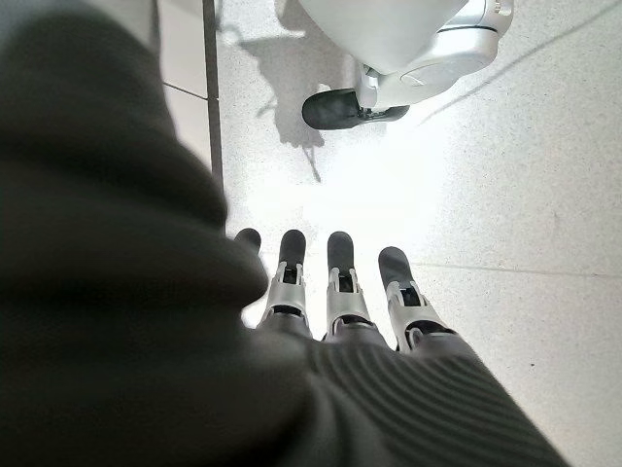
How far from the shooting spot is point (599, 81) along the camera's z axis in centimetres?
43.5

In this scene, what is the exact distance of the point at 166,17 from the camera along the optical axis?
0.353 meters

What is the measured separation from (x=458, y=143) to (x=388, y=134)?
119 mm

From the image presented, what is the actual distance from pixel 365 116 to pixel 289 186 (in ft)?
0.587

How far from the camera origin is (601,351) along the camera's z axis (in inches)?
20.61

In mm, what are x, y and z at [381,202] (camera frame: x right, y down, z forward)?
(178, -61, 535)

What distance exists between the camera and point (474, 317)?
555 millimetres

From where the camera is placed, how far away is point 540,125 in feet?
1.535

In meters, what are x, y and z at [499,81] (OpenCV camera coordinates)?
(0.346, -0.250, 0.462)

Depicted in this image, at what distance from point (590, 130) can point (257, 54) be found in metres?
0.567

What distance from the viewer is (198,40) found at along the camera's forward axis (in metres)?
0.423

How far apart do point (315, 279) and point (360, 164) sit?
240 millimetres

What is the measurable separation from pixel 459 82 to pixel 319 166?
262 millimetres

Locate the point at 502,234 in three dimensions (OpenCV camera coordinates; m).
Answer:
(0.391, -0.001, 0.517)

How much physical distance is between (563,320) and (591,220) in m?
0.189

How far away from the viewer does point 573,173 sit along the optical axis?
47.5 cm

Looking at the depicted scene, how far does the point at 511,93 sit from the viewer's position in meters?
0.464

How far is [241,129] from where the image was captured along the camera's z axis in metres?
0.536
